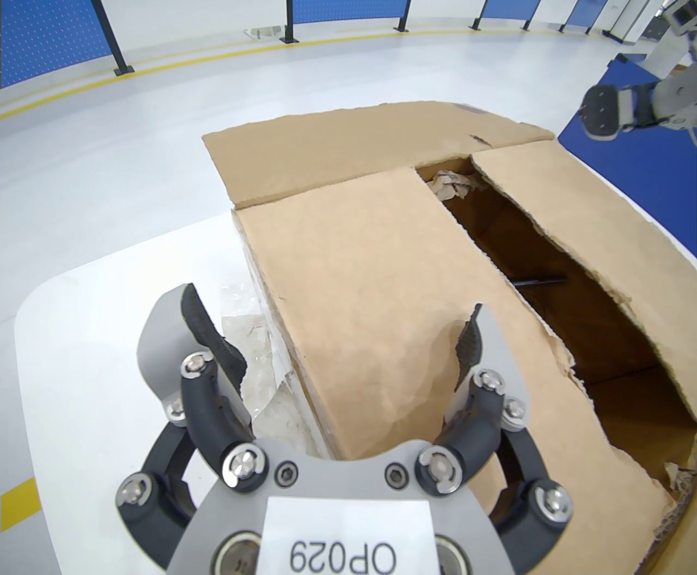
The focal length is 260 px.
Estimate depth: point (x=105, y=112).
About 150 centimeters.
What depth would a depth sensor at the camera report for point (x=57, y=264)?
About 97 centimeters.
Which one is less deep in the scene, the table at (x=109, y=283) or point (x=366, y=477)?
Point (x=366, y=477).
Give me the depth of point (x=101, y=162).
About 127 centimeters.
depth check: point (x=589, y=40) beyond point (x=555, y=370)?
Yes.
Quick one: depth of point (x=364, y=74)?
About 205 centimeters.
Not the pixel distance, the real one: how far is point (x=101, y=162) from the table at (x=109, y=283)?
About 154 centimeters.
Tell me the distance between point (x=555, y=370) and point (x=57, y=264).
About 149 centimeters.
